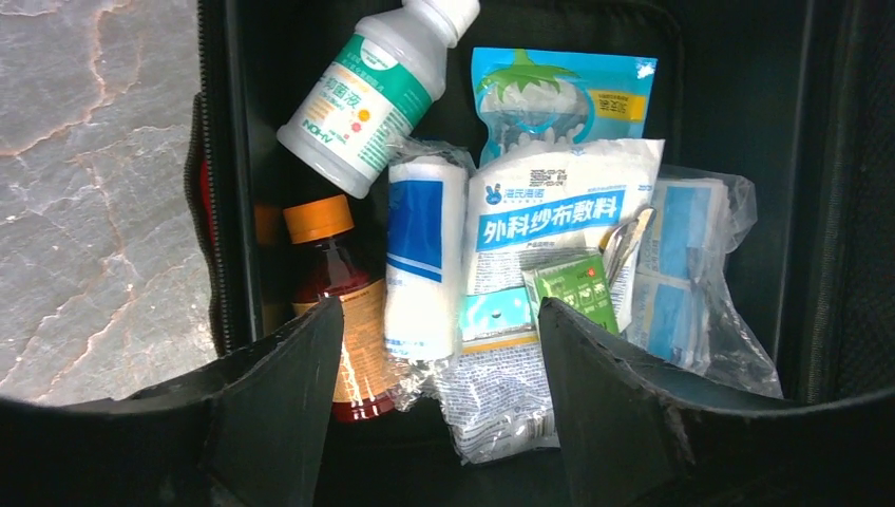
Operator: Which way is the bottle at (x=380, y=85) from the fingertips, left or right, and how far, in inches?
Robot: Left by 0.9 in
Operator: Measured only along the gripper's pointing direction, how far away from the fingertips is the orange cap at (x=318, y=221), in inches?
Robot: ~2.1 in
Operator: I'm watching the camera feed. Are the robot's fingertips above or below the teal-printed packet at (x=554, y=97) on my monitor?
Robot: Below
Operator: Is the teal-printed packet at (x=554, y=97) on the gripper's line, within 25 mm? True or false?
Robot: False
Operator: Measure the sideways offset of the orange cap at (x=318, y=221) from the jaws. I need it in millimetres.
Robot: Left by 52 mm
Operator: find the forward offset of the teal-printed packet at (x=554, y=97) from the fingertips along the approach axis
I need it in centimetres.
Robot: ~11.5 cm
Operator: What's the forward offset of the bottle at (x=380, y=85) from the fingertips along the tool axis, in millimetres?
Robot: ~85 mm
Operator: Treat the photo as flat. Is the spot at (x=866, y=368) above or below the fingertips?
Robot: Below
